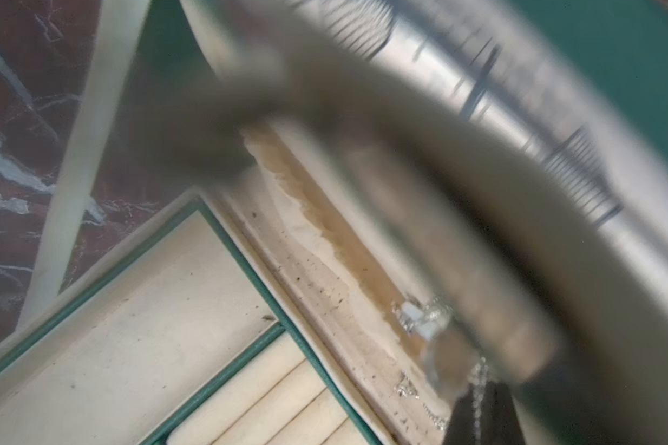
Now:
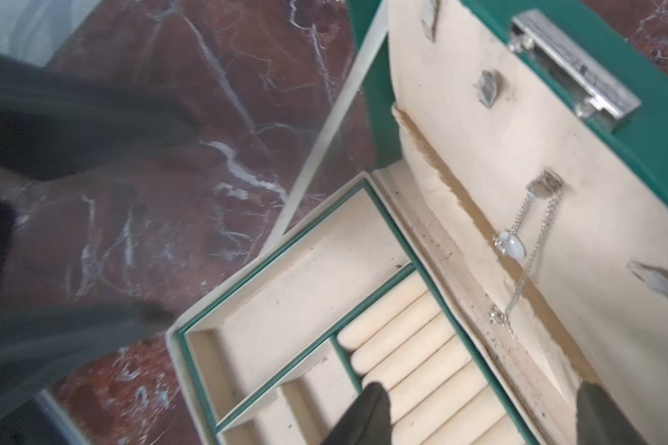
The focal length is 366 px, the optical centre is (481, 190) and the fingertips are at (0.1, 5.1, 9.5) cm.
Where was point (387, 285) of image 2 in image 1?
[247, 354]
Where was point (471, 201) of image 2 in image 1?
[359, 246]
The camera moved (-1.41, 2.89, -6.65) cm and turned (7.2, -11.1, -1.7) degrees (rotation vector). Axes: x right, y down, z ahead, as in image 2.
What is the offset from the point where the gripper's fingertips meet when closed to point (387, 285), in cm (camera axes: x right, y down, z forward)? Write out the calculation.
Same point in image 1: (247, 354)
Lens distortion: small
Corrected for the turn = (247, 354) rotated by (-7.2, 11.1, 1.7) degrees = (321, 387)
Shift in y = 387 - 285 = 102 px
Pixels from centre = 387 - 190 = 197 px
Depth = (focal length * move down - pixels from centre * move ahead) / shift = (366 * 2.89 - 197 * (-6.65)) / 102 = (1057.74 - (-1310.05)) / 102 = 2367.79 / 102 = 23.2 cm
Right of the camera ~ -5.9 cm
Down from the camera ~ 5.6 cm
From the fingertips = (right, down, depth) - fingertips = (-5.9, 5.6, 23.2) - (0.1, 5.1, 9.5) = (-6.0, 0.5, 13.7) cm
Between the fingers? no
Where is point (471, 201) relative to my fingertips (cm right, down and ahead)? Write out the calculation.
Same point in image 1: (359, 246)
Lens distortion: small
Corrected for the turn = (359, 246) rotated by (-7.2, 11.1, 1.7) degrees = (430, 288)
Shift in y = 288 - 201 = 87 px
Pixels from centre = 288 - 190 = 98 px
Depth = (focal length * move down - pixels from centre * move ahead) / shift = (366 * 2.89 - 98 * (-6.65)) / 87 = (1057.74 - (-651.7)) / 87 = 1709.44 / 87 = 19.6 cm
Right of the camera = (x - centre x) * depth / focal length = (471 - 481) * 19.6 / 366 = -0.5 cm
Down from the camera = (y - centre y) * depth / focal length = (201 - 190) * 19.6 / 366 = 0.6 cm
From the fingertips = (right, down, depth) - fingertips = (-0.5, 0.6, 19.6) - (0.1, 5.1, 9.5) = (-0.6, -4.5, 10.1) cm
Between the fingers? no
